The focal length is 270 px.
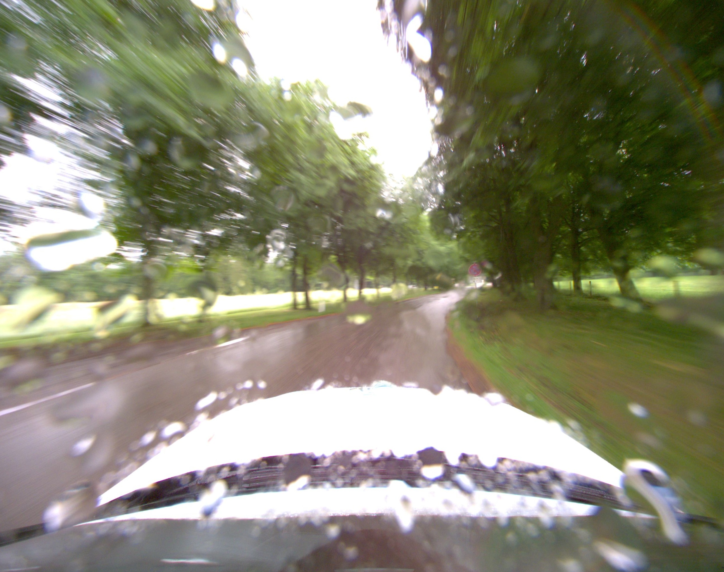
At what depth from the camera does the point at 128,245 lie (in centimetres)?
1471

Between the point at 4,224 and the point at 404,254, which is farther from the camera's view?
the point at 404,254

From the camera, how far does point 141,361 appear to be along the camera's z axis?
584cm

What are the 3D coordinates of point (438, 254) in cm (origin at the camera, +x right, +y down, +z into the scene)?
(1307, -544, 4934)

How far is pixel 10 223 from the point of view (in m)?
9.81

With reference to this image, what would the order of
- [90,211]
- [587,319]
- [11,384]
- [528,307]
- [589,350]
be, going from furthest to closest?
[528,307], [90,211], [587,319], [589,350], [11,384]

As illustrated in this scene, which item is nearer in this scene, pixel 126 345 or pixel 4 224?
pixel 126 345

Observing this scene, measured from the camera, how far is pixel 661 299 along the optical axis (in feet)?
47.8

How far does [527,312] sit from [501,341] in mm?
5582

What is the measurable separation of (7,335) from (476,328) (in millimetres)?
23220

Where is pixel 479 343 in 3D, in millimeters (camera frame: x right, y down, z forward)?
(3265, 1695, 7880)

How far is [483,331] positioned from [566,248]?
2191cm

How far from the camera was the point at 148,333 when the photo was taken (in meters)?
8.68

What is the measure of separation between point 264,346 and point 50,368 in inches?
163

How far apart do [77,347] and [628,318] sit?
18.6 metres

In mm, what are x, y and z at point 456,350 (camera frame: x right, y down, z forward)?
(2170, 1576, 6548)

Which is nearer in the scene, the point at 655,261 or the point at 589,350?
the point at 589,350

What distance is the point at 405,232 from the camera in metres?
26.8

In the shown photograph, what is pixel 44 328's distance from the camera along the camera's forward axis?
1663 cm

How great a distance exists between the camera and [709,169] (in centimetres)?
349

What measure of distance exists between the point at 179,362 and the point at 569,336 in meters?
9.46

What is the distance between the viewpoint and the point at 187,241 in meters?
19.4

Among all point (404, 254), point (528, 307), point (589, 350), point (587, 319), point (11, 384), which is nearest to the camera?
point (11, 384)
